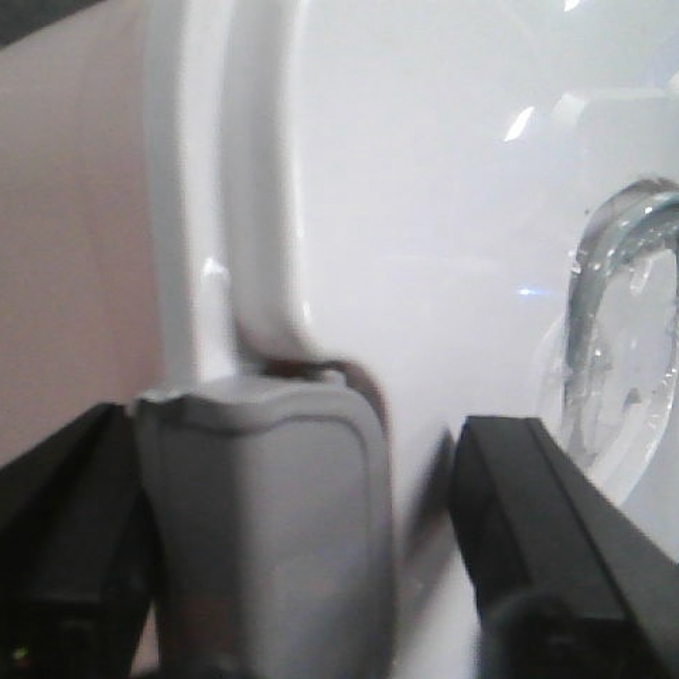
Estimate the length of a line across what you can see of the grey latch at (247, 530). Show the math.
True size ≈ 3.4 cm
Opposite edges: (158, 535), (391, 523)
Apparent size = sqrt((391 - 158)^2 + (535 - 523)^2) = 233 px
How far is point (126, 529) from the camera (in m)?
0.083
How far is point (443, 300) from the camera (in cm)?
11.5
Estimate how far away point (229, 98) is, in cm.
8.8
